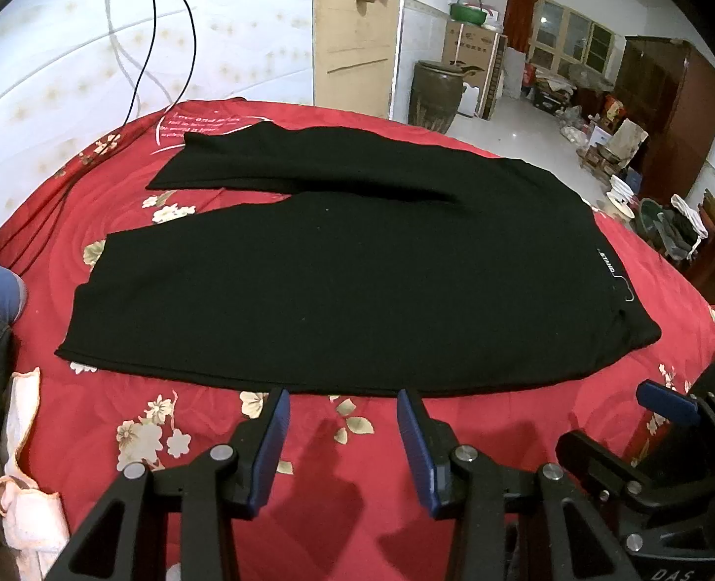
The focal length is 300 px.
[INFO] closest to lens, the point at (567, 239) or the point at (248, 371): the point at (248, 371)
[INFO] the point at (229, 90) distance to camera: 56 centimetres
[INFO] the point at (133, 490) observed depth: 5 centimetres
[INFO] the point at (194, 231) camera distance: 26 centimetres
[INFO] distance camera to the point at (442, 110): 165 centimetres
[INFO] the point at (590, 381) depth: 20 centimetres
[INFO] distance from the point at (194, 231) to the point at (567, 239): 40 centimetres
